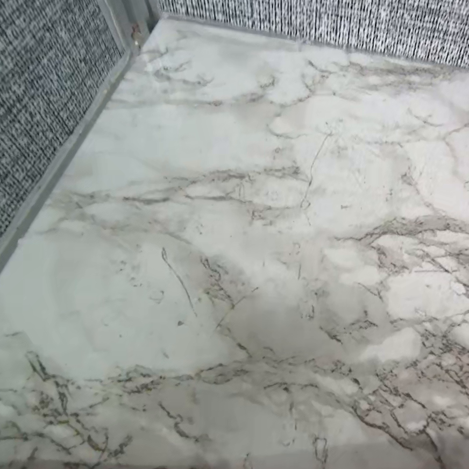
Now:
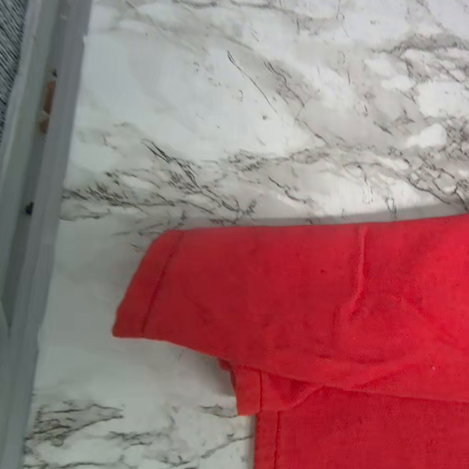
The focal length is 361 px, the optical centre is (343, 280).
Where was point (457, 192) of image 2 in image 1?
[428, 431]
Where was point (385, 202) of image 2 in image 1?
[312, 444]
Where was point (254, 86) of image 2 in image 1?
[180, 285]
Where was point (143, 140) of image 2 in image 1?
[28, 352]
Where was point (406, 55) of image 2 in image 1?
[379, 242]
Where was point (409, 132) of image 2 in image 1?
[366, 339]
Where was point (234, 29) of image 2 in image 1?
[179, 224]
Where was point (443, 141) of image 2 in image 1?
[415, 352]
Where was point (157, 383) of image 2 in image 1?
out of view
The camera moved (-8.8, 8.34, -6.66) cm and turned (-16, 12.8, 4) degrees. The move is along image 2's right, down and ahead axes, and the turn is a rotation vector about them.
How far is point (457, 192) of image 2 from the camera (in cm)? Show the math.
Match in image 1: (428, 431)
Lens distortion: small, but non-square pixels can throw off triangulation
Depth ~ 28.8 cm
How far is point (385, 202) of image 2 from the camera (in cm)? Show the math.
Match in image 1: (312, 444)
Lens distortion: small, but non-square pixels can throw off triangulation
Depth ~ 26.7 cm
